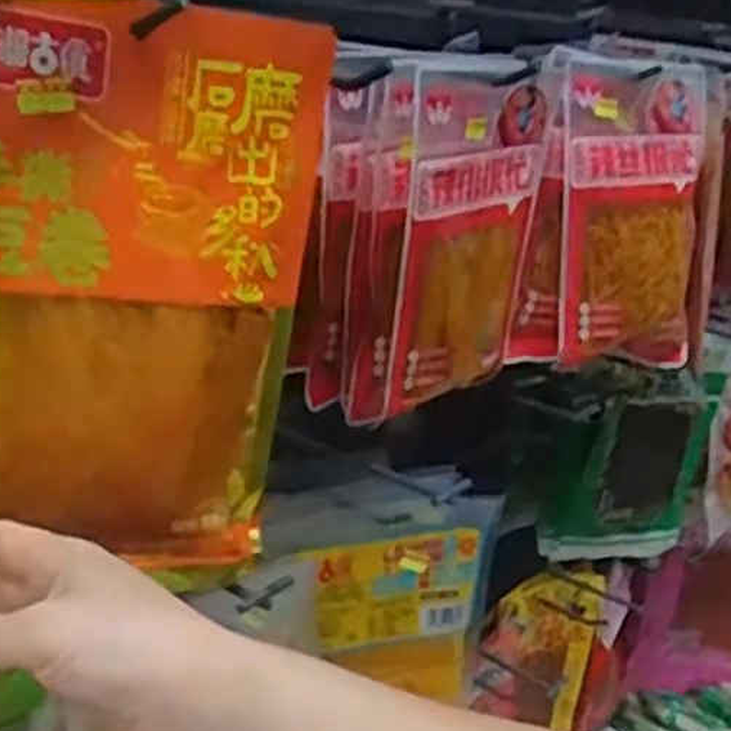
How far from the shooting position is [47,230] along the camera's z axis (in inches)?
16.94

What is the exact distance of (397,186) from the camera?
65.7 centimetres

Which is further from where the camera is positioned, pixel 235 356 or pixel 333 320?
pixel 333 320

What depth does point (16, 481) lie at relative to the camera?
0.45 m

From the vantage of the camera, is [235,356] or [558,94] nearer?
[235,356]

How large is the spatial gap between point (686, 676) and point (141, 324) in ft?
3.92

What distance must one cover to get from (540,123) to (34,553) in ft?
1.56

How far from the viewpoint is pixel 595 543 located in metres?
1.16

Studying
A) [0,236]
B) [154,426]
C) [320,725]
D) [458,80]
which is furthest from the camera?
[458,80]

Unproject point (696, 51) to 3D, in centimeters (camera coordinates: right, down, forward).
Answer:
(32.4, -30.7, 105.5)

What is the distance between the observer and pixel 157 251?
1.484ft

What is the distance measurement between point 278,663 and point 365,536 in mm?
347

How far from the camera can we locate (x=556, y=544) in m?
1.13

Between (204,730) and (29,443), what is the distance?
164mm

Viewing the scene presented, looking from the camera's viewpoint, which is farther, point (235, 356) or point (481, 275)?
point (481, 275)

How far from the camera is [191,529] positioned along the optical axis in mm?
498

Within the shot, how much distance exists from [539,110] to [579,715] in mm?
838

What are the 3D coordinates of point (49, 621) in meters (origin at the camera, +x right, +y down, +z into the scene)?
(-0.104, 0.084, 0.342)

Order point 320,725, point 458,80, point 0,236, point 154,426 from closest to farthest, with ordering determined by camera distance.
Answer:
point 320,725, point 0,236, point 154,426, point 458,80

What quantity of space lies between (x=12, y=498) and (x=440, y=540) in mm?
350

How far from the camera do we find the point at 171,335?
46.5cm

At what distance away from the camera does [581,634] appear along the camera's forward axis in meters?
1.19

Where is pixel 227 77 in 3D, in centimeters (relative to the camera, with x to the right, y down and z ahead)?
(-5.8, -12.0, 45.0)
